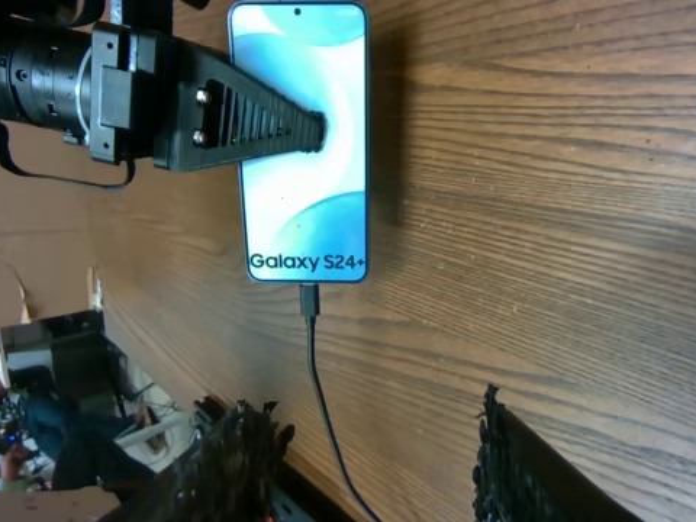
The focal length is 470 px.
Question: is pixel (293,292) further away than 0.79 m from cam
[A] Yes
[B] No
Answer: [B]

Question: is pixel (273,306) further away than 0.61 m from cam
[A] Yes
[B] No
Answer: [B]

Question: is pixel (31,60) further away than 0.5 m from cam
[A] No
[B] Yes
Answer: [A]

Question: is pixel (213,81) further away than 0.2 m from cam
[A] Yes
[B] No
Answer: [A]

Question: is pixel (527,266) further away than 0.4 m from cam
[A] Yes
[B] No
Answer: [B]

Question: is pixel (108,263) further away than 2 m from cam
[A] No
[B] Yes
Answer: [A]

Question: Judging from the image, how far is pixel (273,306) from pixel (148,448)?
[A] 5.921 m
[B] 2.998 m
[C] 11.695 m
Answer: [B]

